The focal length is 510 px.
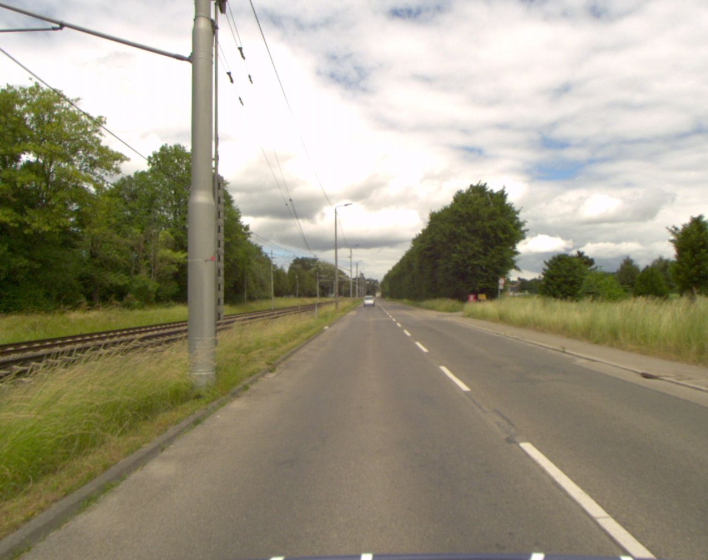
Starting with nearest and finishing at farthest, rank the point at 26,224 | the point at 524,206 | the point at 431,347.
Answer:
the point at 431,347, the point at 26,224, the point at 524,206

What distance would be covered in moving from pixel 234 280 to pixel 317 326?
41.5 meters

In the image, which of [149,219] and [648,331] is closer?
[648,331]

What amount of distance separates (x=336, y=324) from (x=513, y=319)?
33.2ft

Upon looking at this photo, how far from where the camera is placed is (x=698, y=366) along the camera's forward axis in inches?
409

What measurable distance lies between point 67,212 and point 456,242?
116 feet

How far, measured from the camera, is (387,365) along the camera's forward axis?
1222 cm

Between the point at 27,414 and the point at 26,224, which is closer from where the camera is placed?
the point at 27,414

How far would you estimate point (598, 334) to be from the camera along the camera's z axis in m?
16.0

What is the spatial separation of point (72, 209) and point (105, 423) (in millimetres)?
30565

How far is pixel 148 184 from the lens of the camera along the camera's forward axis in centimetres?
5537

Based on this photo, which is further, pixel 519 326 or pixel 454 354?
pixel 519 326

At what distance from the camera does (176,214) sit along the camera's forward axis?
5513 cm

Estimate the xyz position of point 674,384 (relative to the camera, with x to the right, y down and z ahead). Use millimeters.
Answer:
(5870, 1909, 8944)

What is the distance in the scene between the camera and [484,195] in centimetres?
5458

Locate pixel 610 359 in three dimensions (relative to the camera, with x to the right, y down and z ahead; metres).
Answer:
(6.39, 1.98, 12.23)

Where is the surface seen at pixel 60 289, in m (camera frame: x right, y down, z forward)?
(-22.74, 0.77, 40.29)

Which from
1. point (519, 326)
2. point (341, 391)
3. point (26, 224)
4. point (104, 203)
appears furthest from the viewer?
point (26, 224)

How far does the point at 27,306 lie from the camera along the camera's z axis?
105 feet

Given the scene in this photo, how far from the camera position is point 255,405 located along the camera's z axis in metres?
8.04

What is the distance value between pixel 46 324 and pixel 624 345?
2578 cm

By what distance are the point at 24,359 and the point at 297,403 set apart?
10.1 metres

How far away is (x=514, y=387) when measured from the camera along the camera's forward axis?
29.6 feet
